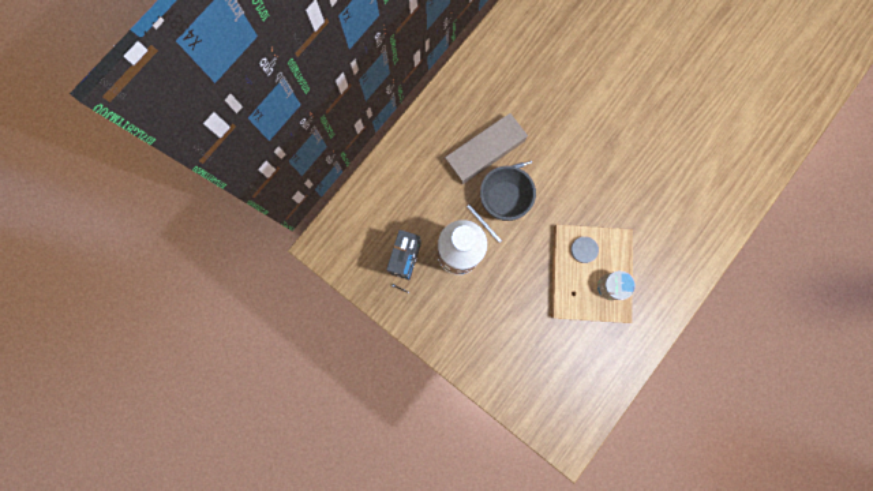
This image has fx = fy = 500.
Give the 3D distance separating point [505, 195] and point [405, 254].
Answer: around 19.0 cm
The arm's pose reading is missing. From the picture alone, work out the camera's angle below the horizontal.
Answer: around 82 degrees
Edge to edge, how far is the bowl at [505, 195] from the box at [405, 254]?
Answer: around 10.3 cm
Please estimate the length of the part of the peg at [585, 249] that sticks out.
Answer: around 1.0 cm
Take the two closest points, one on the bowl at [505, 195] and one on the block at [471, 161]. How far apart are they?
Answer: around 1.6 cm
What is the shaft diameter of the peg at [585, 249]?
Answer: around 3.8 cm
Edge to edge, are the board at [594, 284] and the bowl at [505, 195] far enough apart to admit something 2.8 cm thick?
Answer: yep
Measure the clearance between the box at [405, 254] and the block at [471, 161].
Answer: around 10.9 cm
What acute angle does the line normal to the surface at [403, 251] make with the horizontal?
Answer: around 90 degrees
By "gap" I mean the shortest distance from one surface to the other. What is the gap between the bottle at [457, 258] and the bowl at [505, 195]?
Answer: around 3.8 cm
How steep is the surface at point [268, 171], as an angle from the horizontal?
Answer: around 90 degrees
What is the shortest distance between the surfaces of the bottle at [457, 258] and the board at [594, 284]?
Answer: around 11.0 cm
